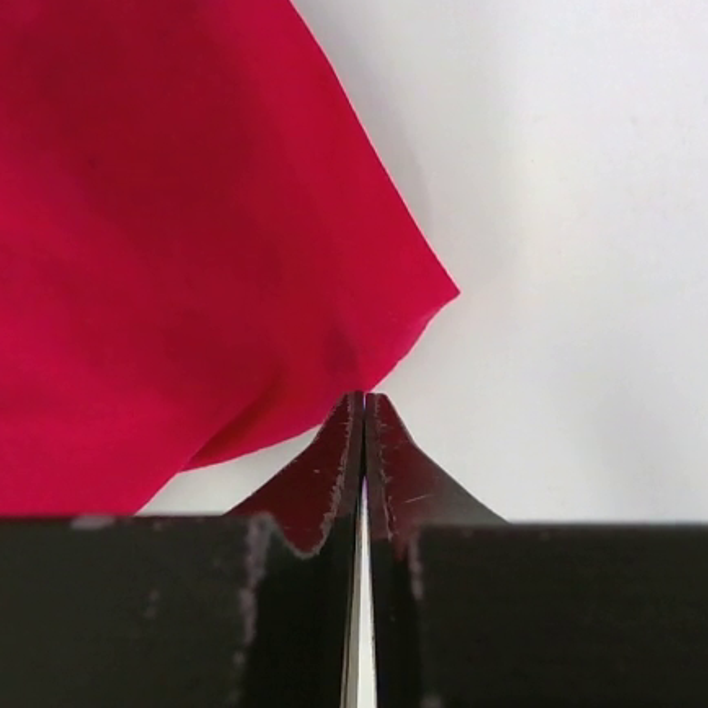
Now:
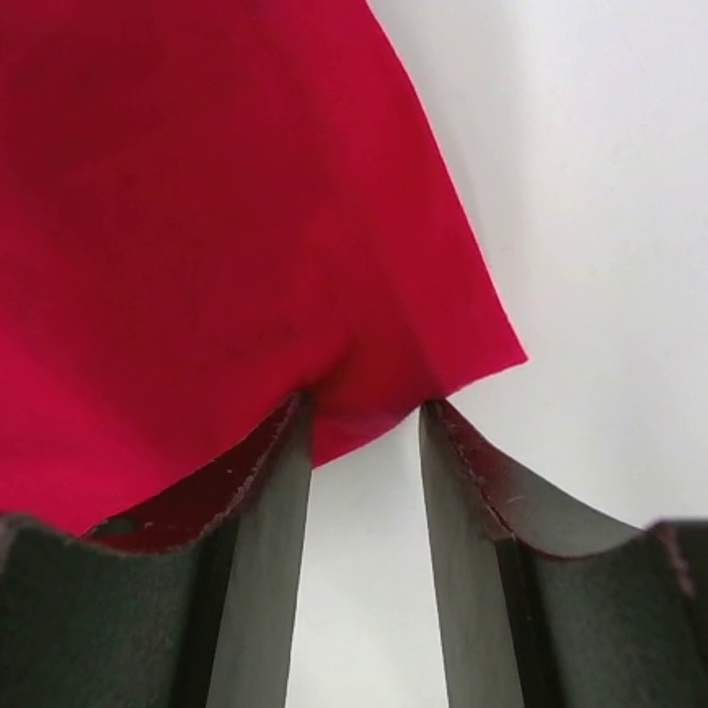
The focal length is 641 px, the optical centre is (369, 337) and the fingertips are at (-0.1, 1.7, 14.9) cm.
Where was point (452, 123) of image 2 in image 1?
[405, 113]
